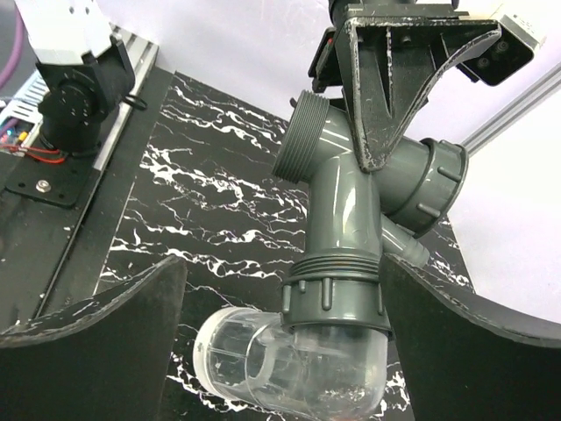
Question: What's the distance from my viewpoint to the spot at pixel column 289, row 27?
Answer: 62.2 centimeters

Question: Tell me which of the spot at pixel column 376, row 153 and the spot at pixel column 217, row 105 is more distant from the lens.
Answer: the spot at pixel column 217, row 105

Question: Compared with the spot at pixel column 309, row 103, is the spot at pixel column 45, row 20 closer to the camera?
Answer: no

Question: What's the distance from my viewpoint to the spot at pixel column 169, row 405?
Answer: 34.3 centimeters

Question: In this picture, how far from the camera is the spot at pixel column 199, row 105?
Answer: 62.2 centimeters

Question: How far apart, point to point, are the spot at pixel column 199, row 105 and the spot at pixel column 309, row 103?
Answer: 47.7 centimeters

